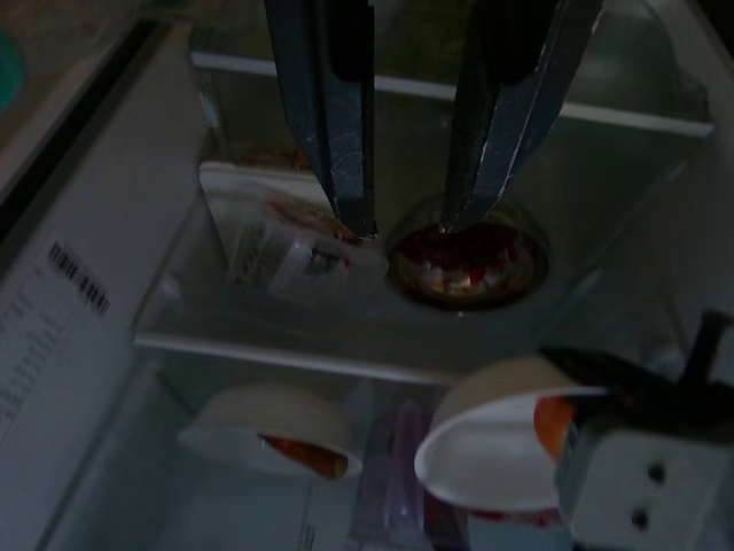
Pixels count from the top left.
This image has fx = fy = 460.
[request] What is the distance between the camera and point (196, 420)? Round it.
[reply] 0.37 m.
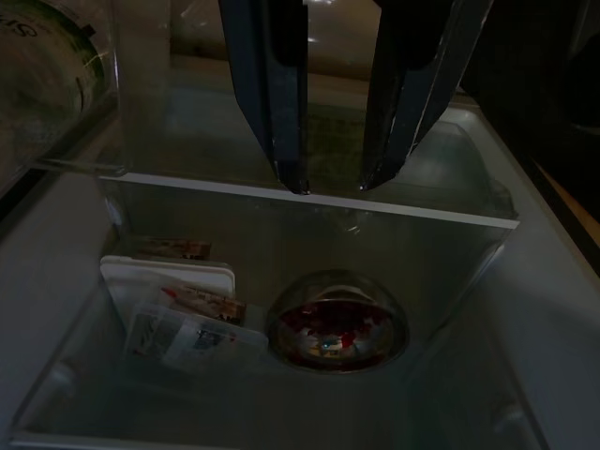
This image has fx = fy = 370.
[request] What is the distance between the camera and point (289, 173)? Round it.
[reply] 0.09 m.
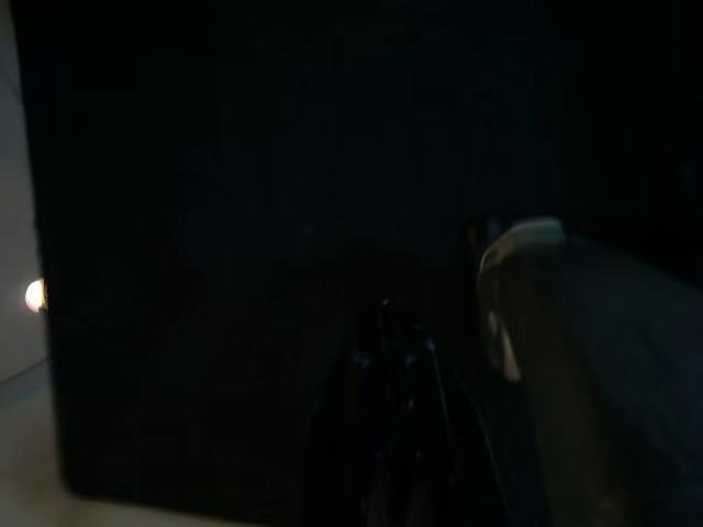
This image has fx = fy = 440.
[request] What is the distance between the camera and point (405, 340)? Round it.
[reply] 0.08 m.
